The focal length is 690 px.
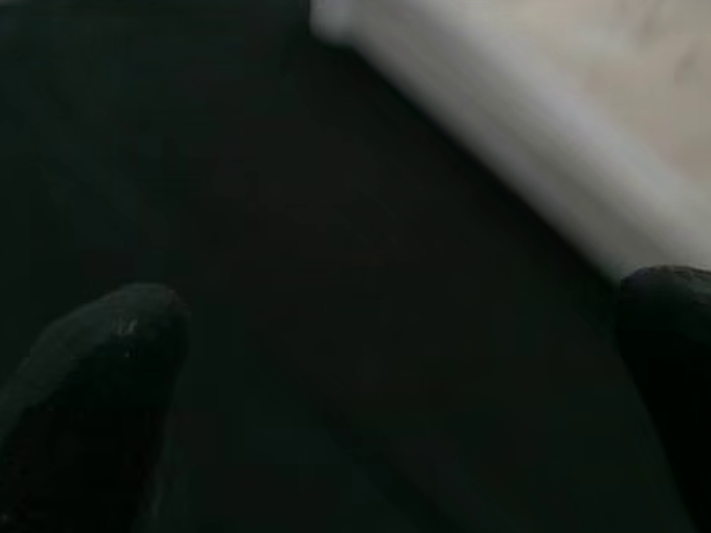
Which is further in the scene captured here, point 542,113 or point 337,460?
point 542,113

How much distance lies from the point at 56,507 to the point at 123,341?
20 millimetres

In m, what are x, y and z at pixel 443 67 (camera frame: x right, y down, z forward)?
(0.060, -0.136, 0.460)

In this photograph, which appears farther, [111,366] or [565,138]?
[565,138]

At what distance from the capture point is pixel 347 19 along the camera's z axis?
1.712 feet

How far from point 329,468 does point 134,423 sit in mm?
178

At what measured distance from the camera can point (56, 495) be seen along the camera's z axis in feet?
0.225

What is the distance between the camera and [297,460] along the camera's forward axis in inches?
9.96

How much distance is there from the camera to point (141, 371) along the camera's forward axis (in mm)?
85

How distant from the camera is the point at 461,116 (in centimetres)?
45.2

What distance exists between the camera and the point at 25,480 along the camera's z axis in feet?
0.213

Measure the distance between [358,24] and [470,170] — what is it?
0.177 meters

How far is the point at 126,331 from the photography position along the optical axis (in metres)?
0.083

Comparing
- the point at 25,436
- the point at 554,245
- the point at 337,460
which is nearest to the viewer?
the point at 25,436

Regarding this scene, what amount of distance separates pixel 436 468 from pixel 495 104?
10.12 inches

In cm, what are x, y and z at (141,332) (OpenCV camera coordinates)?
(-2.6, 0.8, 8.5)

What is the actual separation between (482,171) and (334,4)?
204 mm

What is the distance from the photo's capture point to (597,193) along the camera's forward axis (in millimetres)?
380

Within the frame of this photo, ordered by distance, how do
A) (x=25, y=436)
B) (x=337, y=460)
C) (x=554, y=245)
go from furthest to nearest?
(x=554, y=245) > (x=337, y=460) > (x=25, y=436)

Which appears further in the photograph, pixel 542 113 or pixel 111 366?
pixel 542 113

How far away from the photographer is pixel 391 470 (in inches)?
10.00

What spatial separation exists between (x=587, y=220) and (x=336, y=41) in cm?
26.2

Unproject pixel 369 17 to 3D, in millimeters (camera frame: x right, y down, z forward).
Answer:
(11, -189, 506)
